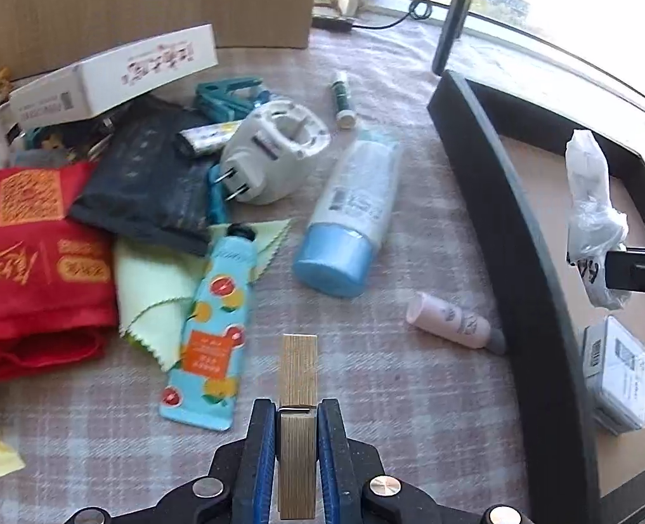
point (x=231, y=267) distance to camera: 0.205 m
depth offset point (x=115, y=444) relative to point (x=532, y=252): -0.040 m
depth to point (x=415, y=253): 0.240 m
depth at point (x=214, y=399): 0.172 m
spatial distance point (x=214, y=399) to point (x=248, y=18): 0.277 m
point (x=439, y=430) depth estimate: 0.187 m
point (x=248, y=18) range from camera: 0.266 m
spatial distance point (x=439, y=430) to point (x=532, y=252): 0.108 m
